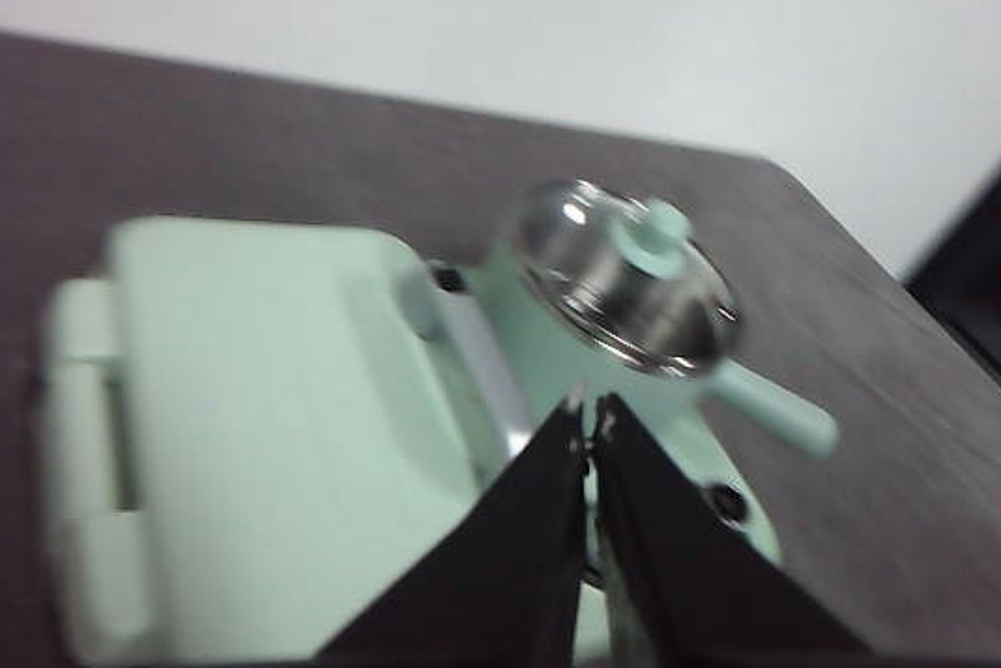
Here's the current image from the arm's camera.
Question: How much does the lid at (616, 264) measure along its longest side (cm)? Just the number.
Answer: 15.1

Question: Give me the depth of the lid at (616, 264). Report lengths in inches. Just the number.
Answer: 19.2

